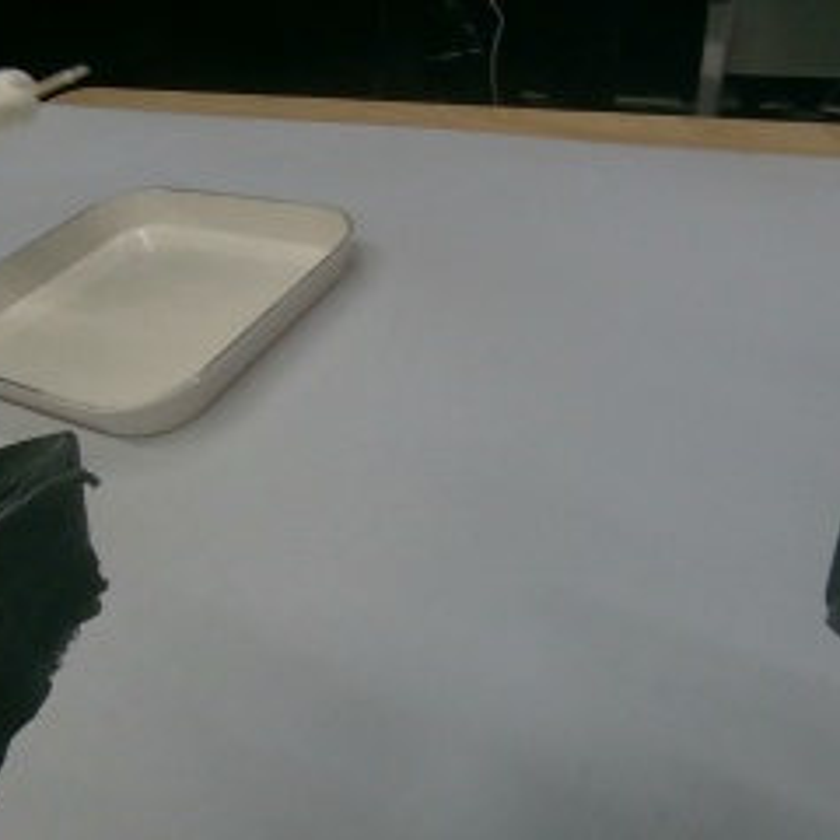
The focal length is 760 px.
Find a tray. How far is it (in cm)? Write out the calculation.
Position in the image: (117, 323)
Endpoints: (2, 396), (313, 207)
Size in pixels = sqrt((313 - 2)**2 + (396 - 207)**2) = 364 px
Physical size ~ 15.5 cm
Distance from the camera = focal length * physical size / size in pixels = 760 * 15.5 / 364 = 32.4 cm
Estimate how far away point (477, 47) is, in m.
1.80
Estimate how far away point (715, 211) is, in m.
0.33
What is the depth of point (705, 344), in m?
0.26
